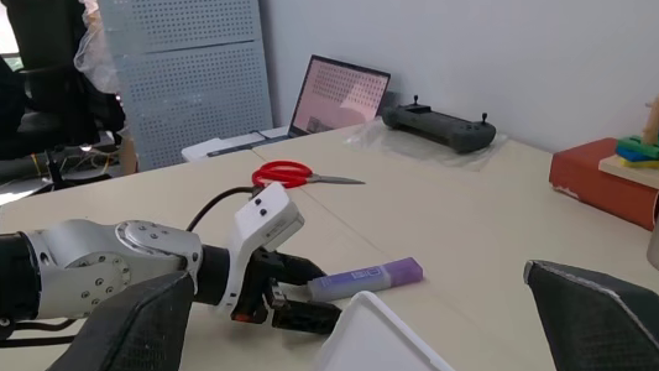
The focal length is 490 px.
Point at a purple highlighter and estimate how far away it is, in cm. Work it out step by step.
Location: (404, 271)
Edge pixels: (310, 293), (420, 268)
Apparent span = √((420 - 310)² + (293 - 268)²) = 113 px
True span ≈ 11.4 cm
Depth = focal length × true span / apparent span = 490 × 11.4 / 113 = 49.4 cm
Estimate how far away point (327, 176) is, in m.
0.735
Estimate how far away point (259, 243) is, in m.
0.372
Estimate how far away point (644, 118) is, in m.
0.639
